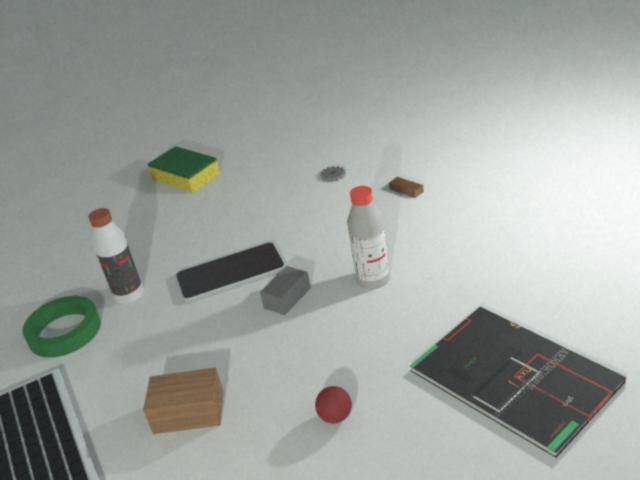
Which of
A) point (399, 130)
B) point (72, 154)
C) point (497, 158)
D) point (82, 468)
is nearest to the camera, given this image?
point (82, 468)

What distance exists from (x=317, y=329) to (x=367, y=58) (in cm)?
91.0

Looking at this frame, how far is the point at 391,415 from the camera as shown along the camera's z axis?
0.89 m

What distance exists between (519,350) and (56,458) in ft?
1.84

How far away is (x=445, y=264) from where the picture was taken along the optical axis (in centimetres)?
110.2

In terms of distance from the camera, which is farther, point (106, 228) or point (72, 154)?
point (72, 154)

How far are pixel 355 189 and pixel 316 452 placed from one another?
348 mm

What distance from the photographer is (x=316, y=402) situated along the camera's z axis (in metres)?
0.88

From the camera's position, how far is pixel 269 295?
41.54 inches

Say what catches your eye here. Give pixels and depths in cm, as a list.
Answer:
- book (519, 379): 89.3 cm

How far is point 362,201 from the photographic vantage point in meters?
1.01

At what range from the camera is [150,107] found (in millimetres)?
1715

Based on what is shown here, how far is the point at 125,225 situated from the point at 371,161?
0.44m

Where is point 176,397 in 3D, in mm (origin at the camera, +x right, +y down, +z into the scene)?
(-168, 185, 904)

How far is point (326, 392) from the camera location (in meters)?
0.88

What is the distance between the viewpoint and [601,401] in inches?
33.45

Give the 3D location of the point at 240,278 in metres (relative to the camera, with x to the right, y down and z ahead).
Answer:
(-0.117, 0.057, 1.134)

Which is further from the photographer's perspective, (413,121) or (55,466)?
(413,121)
